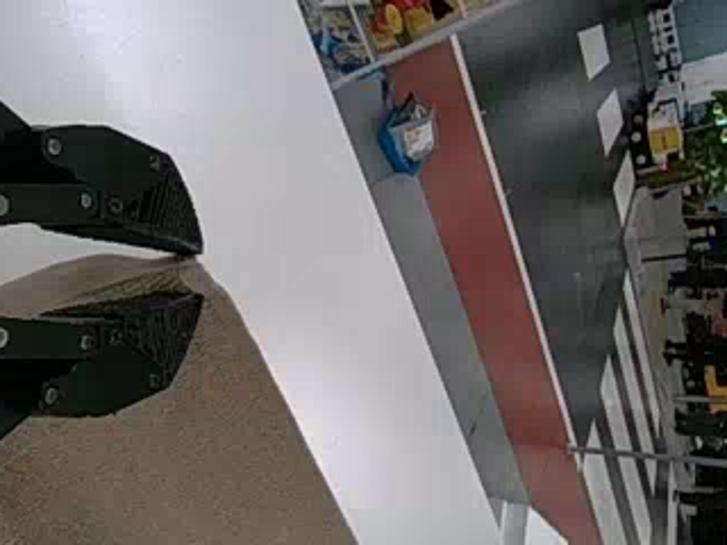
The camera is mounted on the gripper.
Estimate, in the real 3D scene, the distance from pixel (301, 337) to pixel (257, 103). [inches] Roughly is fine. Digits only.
7
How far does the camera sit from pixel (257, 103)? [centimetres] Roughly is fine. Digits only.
39
